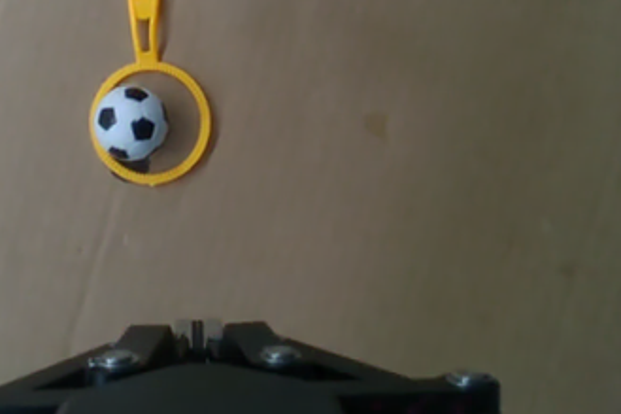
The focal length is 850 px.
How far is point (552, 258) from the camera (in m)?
0.404
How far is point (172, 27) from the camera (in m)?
0.418
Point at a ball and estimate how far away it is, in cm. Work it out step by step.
Location: (129, 110)
Endpoints: (105, 148), (157, 96)
Size in pixels = √((157 − 105)² + (148 − 96)²) = 74 px
Real size ≈ 3.4 cm
Depth = focal length × real size ÷ size in pixels = 850 × 3.4 ÷ 74 = 39.1 cm
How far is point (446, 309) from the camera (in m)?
0.407
